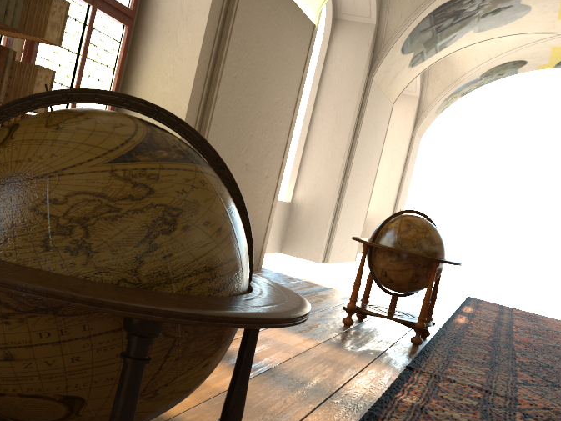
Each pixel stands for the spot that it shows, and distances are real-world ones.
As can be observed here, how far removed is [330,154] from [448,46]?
202 inches

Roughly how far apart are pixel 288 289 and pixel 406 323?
5965mm

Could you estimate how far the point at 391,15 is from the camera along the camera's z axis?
623 inches

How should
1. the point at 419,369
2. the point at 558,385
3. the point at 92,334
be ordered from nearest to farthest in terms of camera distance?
the point at 92,334
the point at 419,369
the point at 558,385

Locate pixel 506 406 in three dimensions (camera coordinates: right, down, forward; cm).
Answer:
(181, 157, 589)

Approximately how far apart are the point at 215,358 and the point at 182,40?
7012 millimetres

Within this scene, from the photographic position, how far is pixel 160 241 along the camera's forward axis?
1.74 metres

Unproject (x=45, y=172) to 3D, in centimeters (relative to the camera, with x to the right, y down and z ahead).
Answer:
(-55, -9, 173)

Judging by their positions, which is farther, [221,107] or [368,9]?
[368,9]

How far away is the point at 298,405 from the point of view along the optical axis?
15.1 feet

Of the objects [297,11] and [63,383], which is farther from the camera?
[297,11]

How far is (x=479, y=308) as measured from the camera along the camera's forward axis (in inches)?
548

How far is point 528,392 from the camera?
265 inches

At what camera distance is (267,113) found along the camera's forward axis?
10675 mm

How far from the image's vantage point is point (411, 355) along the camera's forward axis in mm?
7347

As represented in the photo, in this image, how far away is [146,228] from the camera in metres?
1.73

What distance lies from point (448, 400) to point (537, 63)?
20.0m

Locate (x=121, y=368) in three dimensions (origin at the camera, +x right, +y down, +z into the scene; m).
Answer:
(-0.38, 0.37, 1.73)

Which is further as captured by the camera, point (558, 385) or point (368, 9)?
point (368, 9)

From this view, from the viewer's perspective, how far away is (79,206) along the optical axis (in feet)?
5.56

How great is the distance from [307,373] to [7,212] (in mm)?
4137

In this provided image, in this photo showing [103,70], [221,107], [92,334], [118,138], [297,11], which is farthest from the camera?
[297,11]

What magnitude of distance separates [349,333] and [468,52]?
52.8 ft
